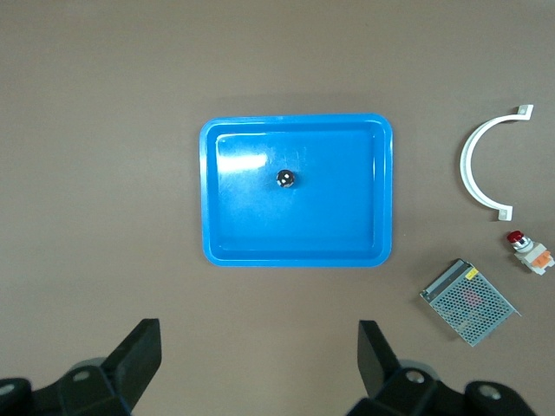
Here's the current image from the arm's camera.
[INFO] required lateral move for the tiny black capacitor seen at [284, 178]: right
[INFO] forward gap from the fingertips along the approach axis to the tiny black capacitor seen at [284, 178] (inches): 16
